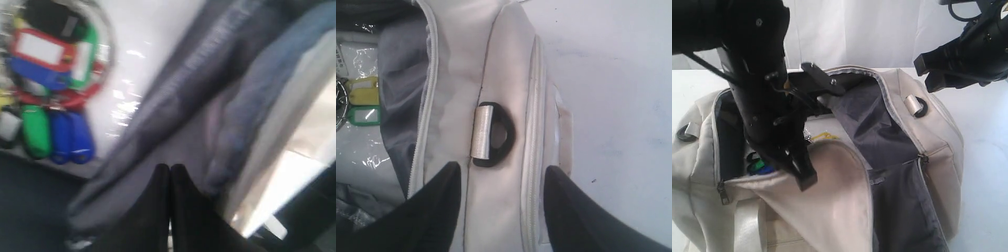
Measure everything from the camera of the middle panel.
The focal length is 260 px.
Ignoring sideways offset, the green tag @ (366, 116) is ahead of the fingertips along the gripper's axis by 19.3 cm.
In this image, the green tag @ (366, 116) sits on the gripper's left.
